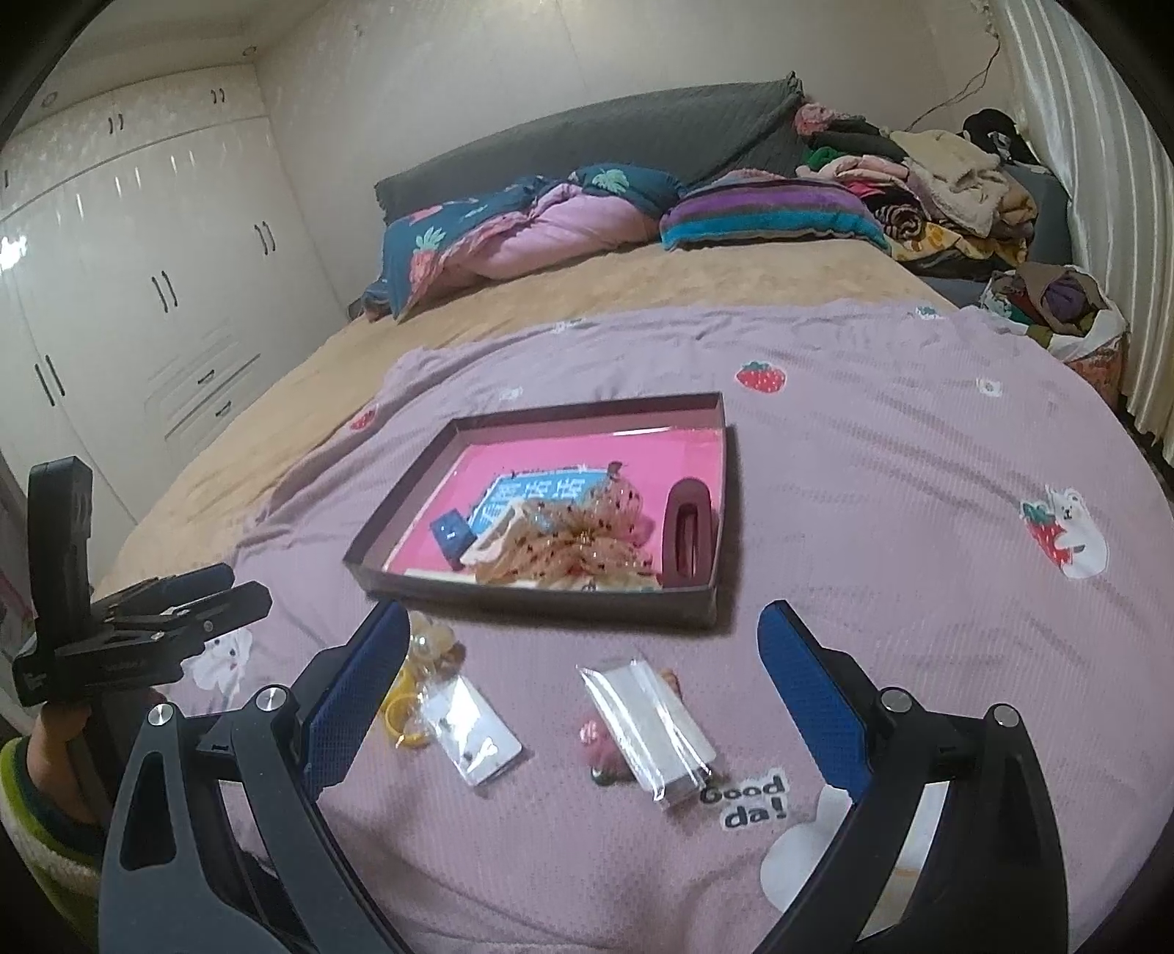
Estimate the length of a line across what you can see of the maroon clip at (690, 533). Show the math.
Actual size ≈ 3.5 cm
Opposite edges: (663, 533), (714, 534)
Apparent size = √((714 - 663)² + (534 - 533)²) = 51 px
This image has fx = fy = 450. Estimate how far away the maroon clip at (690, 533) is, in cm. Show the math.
Depth = focal length · actual size / apparent size = 450 · 3.5 / 51 = 30.9 cm
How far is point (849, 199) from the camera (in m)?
0.88
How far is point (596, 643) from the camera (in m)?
0.27
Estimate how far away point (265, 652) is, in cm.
32.6
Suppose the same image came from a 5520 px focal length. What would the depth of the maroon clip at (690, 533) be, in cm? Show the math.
Depth = focal length · actual size / apparent size = 5520 · 3.5 / 51 = 378.8 cm
